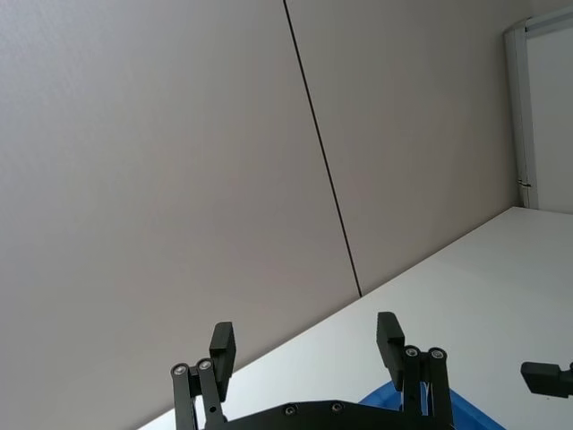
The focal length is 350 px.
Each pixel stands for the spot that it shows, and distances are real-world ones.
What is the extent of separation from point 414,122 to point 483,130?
0.585ft

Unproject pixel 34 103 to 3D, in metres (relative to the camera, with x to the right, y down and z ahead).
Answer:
(-0.271, -0.114, 0.374)

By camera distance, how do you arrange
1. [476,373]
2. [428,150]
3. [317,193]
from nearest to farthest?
[476,373] → [317,193] → [428,150]

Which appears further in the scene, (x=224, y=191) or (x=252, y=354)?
(x=252, y=354)

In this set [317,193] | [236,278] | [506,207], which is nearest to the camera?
[236,278]

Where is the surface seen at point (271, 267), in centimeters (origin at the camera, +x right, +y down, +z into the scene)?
(-2.5, 8.6, 52.9)

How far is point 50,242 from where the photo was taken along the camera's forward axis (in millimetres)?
399

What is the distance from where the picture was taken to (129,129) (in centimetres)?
41.8

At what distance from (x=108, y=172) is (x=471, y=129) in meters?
0.624

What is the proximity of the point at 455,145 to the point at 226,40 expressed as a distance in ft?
1.483

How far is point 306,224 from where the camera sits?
54.4 cm

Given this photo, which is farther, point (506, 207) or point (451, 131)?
point (506, 207)

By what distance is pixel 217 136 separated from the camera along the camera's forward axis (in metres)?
0.464

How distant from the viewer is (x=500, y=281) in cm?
54.1

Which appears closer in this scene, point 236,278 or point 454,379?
point 454,379

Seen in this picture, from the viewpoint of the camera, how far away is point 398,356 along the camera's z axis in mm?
153

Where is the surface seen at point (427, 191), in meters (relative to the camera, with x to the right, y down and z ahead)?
(0.255, -0.034, 0.643)

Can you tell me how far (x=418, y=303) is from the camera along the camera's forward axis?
1.793ft

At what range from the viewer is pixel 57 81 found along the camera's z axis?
0.380 metres

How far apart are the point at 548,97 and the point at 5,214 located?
850 millimetres

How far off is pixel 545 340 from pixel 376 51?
45.7 cm

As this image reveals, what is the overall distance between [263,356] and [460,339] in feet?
0.913

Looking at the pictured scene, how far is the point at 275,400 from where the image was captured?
0.448 metres
